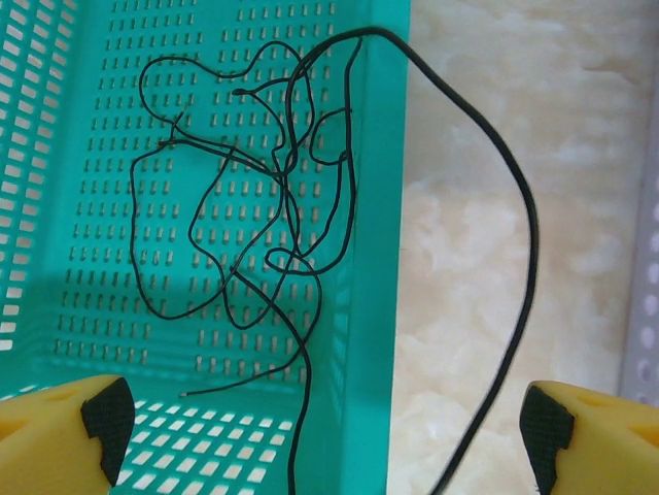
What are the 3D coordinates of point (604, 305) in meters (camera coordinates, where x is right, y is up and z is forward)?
(0.143, -0.028, 0.204)

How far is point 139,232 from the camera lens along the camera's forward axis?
0.258 m

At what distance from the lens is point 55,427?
0.229 ft

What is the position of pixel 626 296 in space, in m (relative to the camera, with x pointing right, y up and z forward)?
(0.154, -0.023, 0.202)

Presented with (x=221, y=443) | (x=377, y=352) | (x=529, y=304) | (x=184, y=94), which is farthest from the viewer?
(x=184, y=94)

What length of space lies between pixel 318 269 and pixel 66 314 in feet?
0.553

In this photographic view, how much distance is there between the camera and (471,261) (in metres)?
0.220

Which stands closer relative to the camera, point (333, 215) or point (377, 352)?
point (377, 352)

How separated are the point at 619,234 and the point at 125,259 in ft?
0.932

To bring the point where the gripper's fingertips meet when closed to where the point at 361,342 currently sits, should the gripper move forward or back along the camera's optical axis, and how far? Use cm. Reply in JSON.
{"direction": "forward", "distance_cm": 2.8}

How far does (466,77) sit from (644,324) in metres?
0.158

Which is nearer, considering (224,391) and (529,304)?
(529,304)

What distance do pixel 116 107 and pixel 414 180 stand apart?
20.7 cm

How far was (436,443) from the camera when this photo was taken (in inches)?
8.23

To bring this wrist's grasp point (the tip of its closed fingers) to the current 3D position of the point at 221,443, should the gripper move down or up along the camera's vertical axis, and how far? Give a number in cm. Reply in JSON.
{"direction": "down", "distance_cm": 5.6}

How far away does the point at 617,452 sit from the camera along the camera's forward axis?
6.5 cm

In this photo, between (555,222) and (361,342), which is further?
(555,222)

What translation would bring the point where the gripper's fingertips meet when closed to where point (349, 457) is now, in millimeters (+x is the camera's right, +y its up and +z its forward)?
(7, -26, 24)

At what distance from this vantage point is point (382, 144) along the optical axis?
0.130m

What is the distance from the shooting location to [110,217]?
0.263m

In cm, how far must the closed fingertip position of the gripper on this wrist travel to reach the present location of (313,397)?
13.6

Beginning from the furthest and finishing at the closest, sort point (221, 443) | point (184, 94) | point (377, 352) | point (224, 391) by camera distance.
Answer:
point (184, 94) > point (224, 391) > point (221, 443) > point (377, 352)

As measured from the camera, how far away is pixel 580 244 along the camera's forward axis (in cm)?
21.0

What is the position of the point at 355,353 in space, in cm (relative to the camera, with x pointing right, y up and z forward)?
(1.0, -3.1, 12.2)

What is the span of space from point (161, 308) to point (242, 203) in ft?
0.269

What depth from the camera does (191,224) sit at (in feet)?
0.769
